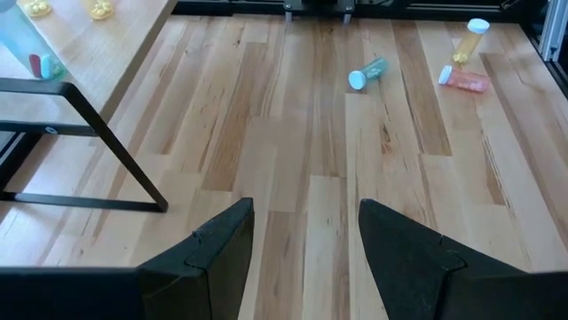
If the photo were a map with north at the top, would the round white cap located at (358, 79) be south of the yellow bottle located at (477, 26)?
Yes
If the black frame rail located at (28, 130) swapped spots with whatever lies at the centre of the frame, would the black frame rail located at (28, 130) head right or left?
Right
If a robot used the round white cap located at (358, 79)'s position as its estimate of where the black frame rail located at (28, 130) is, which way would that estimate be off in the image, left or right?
Right
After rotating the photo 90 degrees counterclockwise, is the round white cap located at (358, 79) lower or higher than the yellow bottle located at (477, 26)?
Lower
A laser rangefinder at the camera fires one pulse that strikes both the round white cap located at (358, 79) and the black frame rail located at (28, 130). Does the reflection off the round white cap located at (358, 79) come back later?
Yes
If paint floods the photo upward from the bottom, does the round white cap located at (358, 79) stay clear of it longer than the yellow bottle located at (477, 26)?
No
